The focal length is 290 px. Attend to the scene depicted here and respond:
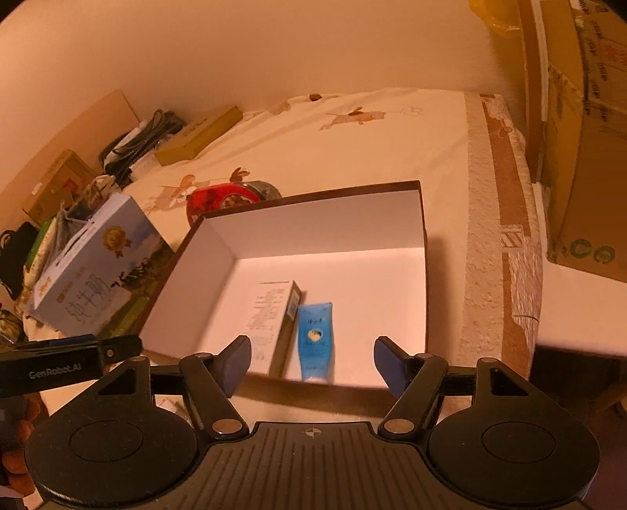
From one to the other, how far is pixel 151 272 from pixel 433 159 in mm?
603

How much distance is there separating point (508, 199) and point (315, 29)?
0.857 m

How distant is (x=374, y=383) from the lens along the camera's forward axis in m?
0.309

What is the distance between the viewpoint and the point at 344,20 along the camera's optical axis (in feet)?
2.267

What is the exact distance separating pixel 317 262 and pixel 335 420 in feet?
0.788

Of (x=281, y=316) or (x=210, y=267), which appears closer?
(x=281, y=316)

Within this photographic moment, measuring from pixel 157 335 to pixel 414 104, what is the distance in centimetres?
86.3

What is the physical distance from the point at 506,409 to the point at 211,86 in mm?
1504

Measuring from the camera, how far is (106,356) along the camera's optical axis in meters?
0.154

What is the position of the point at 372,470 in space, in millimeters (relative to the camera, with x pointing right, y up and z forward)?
(11, -37, 45)

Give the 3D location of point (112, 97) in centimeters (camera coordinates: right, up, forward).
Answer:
(-127.4, 111.0, 129.9)

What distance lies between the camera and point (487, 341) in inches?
11.33

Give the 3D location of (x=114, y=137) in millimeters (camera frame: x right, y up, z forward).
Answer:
(-1244, 844, 1399)

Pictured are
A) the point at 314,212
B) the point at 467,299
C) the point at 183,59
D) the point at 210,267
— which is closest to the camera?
the point at 467,299

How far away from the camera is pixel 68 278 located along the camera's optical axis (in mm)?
371

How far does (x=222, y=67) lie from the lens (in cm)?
101.8

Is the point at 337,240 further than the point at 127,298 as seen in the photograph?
No

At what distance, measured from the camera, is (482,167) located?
1.539 feet

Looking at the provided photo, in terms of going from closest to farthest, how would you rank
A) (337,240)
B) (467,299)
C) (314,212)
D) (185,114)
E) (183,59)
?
(467,299)
(314,212)
(337,240)
(183,59)
(185,114)

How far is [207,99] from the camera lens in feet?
3.928

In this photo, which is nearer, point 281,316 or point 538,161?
point 281,316

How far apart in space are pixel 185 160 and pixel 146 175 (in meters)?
0.298

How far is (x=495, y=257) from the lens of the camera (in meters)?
0.349
